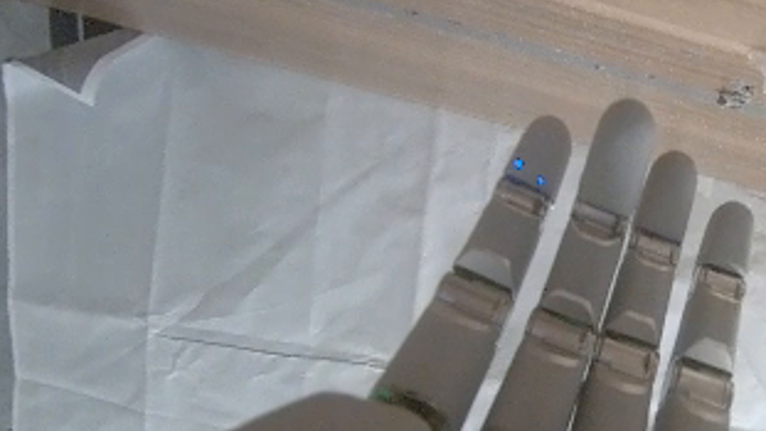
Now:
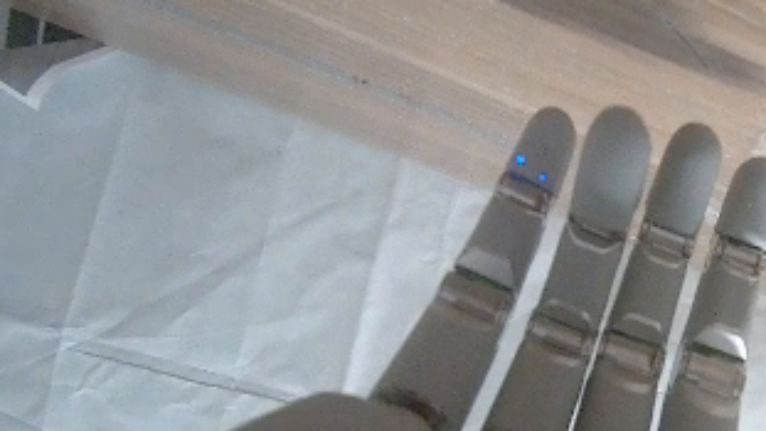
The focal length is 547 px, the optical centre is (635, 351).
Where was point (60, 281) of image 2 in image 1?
[138, 273]
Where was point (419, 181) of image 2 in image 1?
[458, 130]
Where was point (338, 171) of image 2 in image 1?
[378, 130]
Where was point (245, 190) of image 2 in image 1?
[292, 162]
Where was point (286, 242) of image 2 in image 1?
[338, 208]
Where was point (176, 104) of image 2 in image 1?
[216, 84]
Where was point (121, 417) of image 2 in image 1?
[212, 394]
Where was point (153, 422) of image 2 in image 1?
[242, 396]
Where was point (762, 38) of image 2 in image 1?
out of view
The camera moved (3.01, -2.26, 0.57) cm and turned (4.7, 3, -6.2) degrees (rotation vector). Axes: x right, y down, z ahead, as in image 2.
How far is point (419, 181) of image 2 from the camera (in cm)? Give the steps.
In image 1: (458, 130)
Lens distortion: small, but non-square pixels can throw off triangulation
Depth by eye ≈ 55.8 cm
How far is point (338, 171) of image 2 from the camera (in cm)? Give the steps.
In image 1: (378, 130)
Lens distortion: small, but non-square pixels can throw off triangulation
Depth by eye ≈ 54.6 cm
